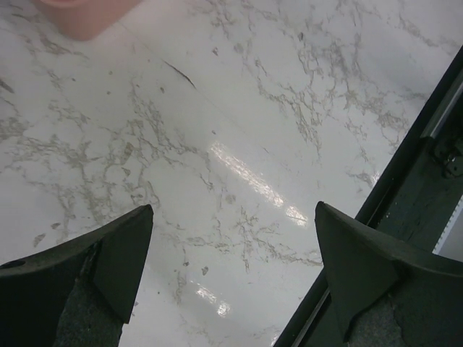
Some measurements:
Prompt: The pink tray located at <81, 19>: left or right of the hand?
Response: Left

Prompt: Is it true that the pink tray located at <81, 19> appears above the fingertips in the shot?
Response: Yes

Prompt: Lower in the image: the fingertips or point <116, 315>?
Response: Point <116, 315>

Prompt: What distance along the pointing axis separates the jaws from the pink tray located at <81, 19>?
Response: 20 centimeters

